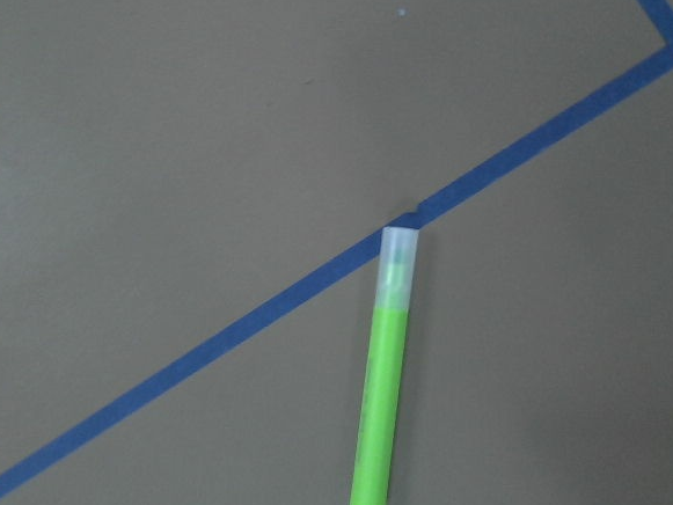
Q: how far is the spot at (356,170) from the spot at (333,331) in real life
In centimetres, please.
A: Approximately 8 cm.
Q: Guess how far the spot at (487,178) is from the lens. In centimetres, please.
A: 25 cm.
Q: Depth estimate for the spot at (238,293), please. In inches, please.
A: It's roughly 10 in from the lens.
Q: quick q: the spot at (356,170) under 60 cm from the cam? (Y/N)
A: Y
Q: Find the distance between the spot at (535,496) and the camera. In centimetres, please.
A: Approximately 24 cm.
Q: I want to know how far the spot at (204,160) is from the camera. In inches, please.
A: Around 10 in.
